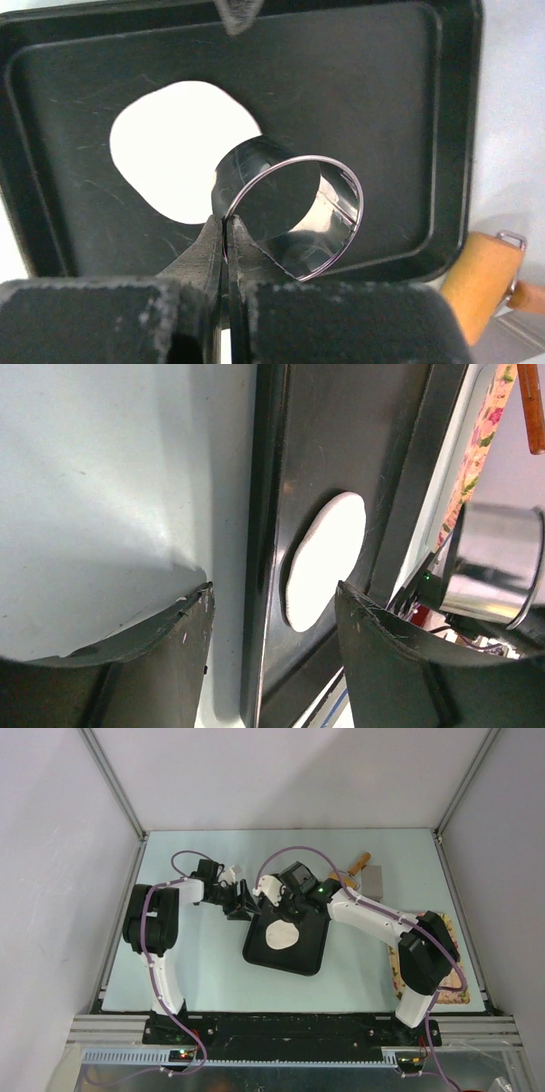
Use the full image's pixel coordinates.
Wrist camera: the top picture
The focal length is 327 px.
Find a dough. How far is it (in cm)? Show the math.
Pixel: (168, 152)
Opposite edges: (143, 196), (213, 86)
Size in pixels = sqrt((213 - 143)^2 + (196 - 86)^2) = 130 px
Real size ≈ 9.6 cm
Depth = focal length * real size / size in pixels = 327 * 9.6 / 130 = 24.1 cm
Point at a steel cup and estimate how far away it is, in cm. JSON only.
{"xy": [289, 206], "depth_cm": 26.7}
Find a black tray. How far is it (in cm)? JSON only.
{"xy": [388, 90], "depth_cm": 25.6}
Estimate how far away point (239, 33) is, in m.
0.228
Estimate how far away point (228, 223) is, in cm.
12.9
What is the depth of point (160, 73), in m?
0.227
